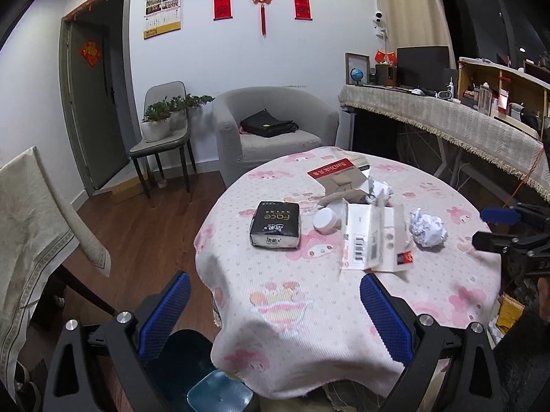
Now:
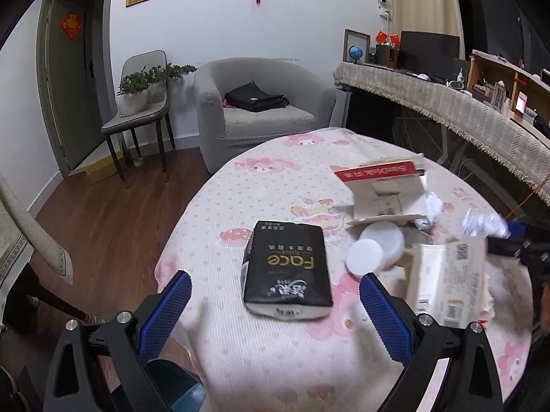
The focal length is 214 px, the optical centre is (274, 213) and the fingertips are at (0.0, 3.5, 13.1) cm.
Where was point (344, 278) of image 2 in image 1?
[312, 232]
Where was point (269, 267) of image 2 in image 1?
[264, 220]
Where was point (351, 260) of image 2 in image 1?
[315, 220]
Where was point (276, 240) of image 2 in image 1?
[270, 208]
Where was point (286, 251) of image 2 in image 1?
[275, 213]
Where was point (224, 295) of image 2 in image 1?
[240, 239]
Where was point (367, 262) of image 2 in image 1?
[324, 219]
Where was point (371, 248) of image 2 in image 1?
[327, 211]
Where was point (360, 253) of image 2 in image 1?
[320, 215]
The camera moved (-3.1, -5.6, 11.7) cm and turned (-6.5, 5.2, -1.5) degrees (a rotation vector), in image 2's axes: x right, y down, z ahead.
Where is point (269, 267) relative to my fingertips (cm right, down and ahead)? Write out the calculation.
Same point in image 1: (264, 220)
Lens distortion: small
Corrected for the turn = (264, 220) rotated by (6.5, -5.2, 1.5) degrees = (244, 195)
Disparity in y = 195 - 267 = -72 px
Pixels from centre = 195 - 213 = -18 px
Depth = (focal length × move down - pixels from centre × move ahead) / disparity = (214 × (-5.6) - (-18) × 11.7) / (-72) = (-1198.4 - (-210.6)) / (-72) = -987.8 / (-72) = 13.7 cm
Right of the camera = (x - centre x) × depth / focal length = (269 - 274) × 13.7 / 214 = -0.3 cm
Down from the camera = (y - centre y) × depth / focal length = (267 - 213) × 13.7 / 214 = 3.5 cm
Offset = (right, down, depth) - fingertips = (-0.3, 3.5, 13.7) - (0.0, 3.5, 13.1) = (-0.3, 0.0, 0.6) cm
Between the fingers? maybe
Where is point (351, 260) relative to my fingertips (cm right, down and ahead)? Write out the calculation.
Same point in image 1: (315, 220)
Lens distortion: small
Corrected for the turn = (315, 220) rotated by (6.5, -5.2, 1.5) degrees = (295, 197)
Disparity in y = 197 - 260 = -63 px
Pixels from centre = 197 - 213 = -16 px
Depth = (focal length × move down - pixels from centre × move ahead) / disparity = (214 × (-5.6) - (-16) × 11.7) / (-63) = (-1198.4 - (-187.2)) / (-63) = -1011.2 / (-63) = 16.1 cm
Right of the camera ≈ 6.1 cm
Down from the camera ≈ 3.8 cm
Offset = (right, down, depth) - fingertips = (6.1, 3.8, 16.1) - (0.0, 3.5, 13.1) = (6.1, 0.3, 3.0) cm
Between the fingers? no
